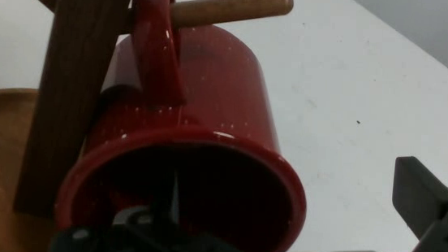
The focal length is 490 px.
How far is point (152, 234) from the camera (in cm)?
12.7
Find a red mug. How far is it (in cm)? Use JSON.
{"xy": [185, 111], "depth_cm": 18.0}
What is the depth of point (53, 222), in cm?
25.6
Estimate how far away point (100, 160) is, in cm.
17.5
